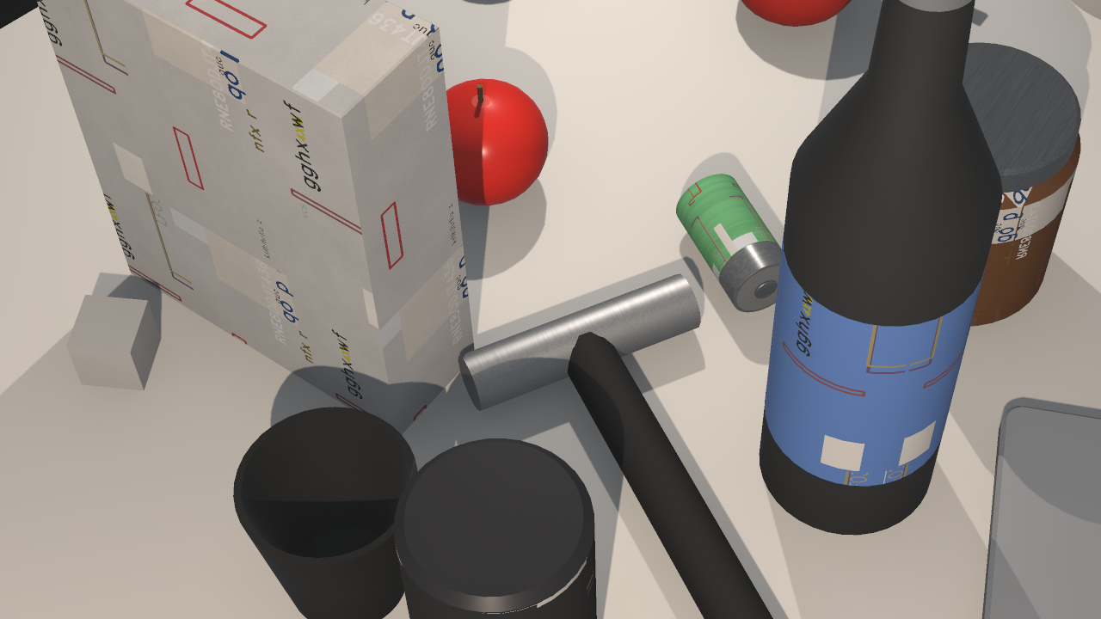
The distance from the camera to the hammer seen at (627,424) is 78.8 cm.
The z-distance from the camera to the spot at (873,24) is 96.9 cm.
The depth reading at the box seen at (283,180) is 71.2 cm.
